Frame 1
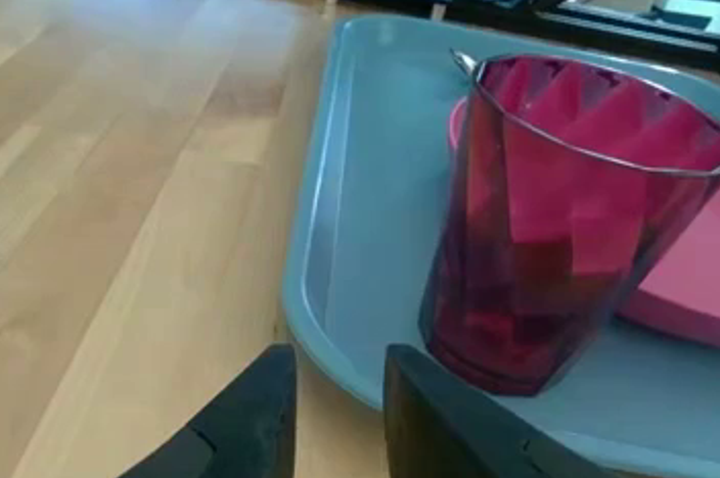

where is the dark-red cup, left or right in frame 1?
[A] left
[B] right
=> B
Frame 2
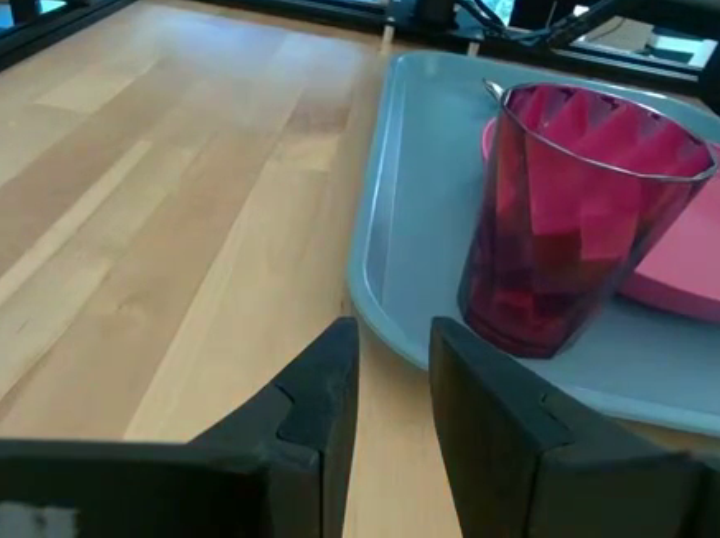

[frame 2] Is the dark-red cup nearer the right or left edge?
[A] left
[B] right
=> B
